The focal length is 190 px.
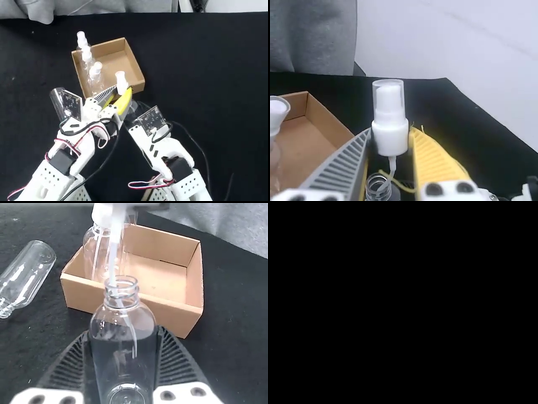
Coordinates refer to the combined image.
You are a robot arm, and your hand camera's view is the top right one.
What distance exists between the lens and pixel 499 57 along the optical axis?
2.732 feet

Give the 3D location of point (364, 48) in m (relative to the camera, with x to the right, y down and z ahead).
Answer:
(-0.238, -0.334, 1.284)

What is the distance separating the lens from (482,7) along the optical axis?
2.741 feet

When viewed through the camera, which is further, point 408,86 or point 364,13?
point 364,13

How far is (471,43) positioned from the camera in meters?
0.886

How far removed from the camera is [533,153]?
0.513 metres

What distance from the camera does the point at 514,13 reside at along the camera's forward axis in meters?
0.777

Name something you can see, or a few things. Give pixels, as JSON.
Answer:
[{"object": "clear bottle", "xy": [378, 187]}]

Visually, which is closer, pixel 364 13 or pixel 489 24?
pixel 489 24

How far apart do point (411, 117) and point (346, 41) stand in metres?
0.258

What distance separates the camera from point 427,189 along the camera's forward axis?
0.078 metres

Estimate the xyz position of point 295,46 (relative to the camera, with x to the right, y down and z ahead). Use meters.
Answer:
(-0.228, -0.112, 0.416)

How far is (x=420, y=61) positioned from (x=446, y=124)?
2.027 feet

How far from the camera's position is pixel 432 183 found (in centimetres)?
8.0

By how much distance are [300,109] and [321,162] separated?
0.103 metres

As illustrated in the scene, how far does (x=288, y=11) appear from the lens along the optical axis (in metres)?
0.358

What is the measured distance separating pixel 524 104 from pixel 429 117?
1.776ft
